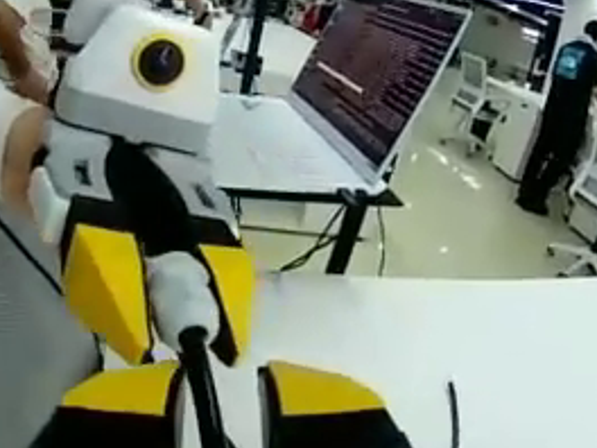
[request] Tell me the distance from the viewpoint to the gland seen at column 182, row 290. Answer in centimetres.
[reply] 15.2 centimeters
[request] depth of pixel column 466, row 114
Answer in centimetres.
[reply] 434.9 centimeters
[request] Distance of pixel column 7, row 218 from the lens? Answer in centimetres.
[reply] 30.2 centimeters
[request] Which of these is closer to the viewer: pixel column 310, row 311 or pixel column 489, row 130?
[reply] pixel column 310, row 311
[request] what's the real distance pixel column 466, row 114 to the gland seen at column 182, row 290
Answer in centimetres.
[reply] 464.2 centimeters
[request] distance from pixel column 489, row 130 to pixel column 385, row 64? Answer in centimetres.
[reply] 404.5 centimeters
